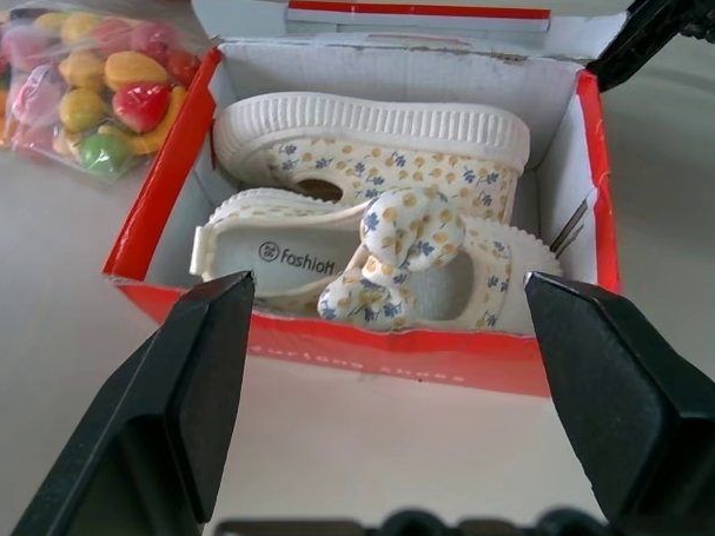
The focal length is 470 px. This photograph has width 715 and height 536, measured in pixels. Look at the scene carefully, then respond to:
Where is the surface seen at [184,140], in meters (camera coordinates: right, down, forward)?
(-0.084, -0.062, 0.223)

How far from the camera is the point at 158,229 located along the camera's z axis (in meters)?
0.21

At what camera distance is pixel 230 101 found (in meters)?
0.26

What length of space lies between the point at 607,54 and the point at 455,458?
0.684 ft

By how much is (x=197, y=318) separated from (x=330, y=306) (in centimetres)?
10.5

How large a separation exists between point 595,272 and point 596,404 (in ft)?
0.42

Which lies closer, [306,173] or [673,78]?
[306,173]

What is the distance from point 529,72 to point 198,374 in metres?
0.22

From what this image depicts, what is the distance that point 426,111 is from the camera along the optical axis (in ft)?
0.72

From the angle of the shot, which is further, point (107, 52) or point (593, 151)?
point (107, 52)

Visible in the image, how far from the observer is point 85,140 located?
27.9 cm

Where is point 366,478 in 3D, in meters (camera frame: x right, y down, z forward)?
(0.004, 0.096, 0.210)

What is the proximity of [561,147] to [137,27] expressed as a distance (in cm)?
28.0

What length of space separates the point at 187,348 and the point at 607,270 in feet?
0.55

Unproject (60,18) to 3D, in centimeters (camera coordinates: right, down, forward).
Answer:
(-20.4, -17.2, 31.1)

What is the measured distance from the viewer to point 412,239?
168 mm

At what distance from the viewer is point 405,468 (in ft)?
0.69

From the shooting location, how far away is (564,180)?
23.7 centimetres

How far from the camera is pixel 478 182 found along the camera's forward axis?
8.74 inches

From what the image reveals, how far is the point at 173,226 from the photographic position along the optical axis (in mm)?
218

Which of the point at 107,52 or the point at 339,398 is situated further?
the point at 107,52
